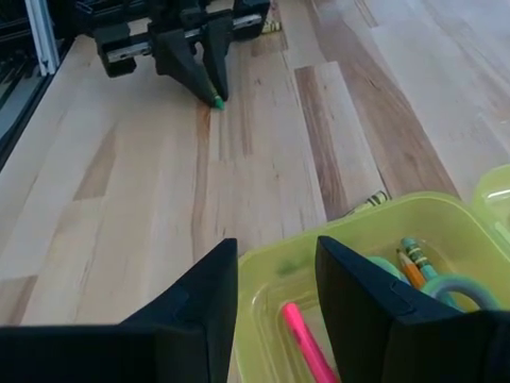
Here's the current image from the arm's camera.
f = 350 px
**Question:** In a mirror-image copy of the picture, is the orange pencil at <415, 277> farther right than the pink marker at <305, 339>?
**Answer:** no

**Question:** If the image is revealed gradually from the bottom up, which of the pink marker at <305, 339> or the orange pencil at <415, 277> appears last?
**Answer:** the orange pencil

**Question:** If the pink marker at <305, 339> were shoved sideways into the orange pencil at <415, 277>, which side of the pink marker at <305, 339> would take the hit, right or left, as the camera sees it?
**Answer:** right

